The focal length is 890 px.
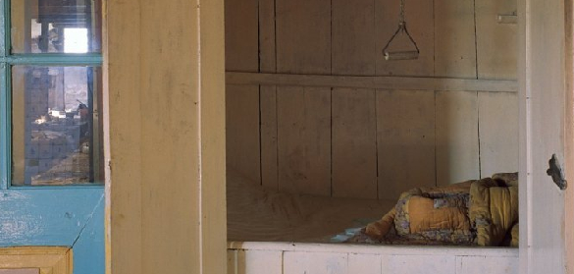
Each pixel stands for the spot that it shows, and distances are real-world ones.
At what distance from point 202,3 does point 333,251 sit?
1.02 meters

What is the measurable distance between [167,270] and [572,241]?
51.3 inches

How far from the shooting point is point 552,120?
9.76 ft

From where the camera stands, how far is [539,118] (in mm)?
3088

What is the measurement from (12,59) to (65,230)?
63 centimetres

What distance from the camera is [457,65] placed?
5838 millimetres

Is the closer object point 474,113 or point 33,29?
point 33,29

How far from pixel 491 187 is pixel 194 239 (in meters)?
1.38

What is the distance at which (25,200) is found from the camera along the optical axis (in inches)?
122

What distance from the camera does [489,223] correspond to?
142 inches

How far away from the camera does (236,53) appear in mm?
5837

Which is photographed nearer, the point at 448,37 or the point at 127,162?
the point at 127,162

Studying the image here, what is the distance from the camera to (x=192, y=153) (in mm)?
3028

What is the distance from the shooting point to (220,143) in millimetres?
3093

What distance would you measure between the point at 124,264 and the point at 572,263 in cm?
142

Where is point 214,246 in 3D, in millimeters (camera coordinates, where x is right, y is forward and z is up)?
(-254, 3098, -379)

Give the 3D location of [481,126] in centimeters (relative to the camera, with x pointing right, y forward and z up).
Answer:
(125, 584, 7)

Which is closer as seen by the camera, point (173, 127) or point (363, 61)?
point (173, 127)

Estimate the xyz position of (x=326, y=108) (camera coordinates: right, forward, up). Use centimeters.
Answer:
(26, 589, 19)

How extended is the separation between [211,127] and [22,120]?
68 centimetres

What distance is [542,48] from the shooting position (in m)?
3.06
